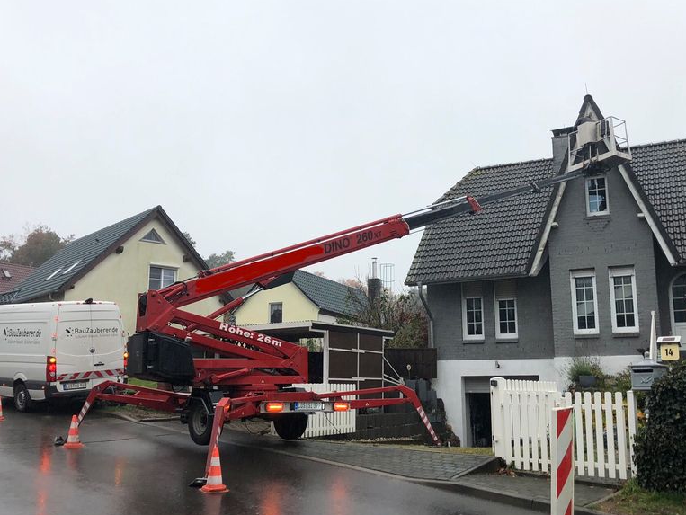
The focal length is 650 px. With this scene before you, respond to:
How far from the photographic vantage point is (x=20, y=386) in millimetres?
16438

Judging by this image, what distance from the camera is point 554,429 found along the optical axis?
231 inches

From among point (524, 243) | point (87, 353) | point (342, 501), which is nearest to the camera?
point (342, 501)

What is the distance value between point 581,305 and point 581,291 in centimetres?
42

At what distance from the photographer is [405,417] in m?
17.5

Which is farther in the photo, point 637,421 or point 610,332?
point 610,332

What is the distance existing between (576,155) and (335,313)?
2143cm

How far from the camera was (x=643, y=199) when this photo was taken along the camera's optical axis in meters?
18.4

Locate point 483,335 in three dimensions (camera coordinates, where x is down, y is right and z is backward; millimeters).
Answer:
(2534, 4542, -20914)

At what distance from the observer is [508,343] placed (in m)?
20.6

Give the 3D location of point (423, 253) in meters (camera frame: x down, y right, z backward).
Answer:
(-0.12, 2.74, -22.00)

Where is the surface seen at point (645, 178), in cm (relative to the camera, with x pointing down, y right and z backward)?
(-257, 981, -2087)

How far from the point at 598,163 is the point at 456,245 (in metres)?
6.71

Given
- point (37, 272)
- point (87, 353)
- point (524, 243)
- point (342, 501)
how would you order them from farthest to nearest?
point (37, 272) → point (524, 243) → point (87, 353) → point (342, 501)

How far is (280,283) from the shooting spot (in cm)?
1312

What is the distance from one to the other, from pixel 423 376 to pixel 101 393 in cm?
1084

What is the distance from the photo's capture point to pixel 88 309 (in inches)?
636

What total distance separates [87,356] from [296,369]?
6.62 meters

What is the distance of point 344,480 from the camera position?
8939mm

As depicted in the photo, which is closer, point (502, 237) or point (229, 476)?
point (229, 476)

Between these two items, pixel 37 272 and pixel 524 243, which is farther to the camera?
pixel 37 272

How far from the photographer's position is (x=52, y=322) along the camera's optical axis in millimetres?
15720

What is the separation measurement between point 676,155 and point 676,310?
592 cm
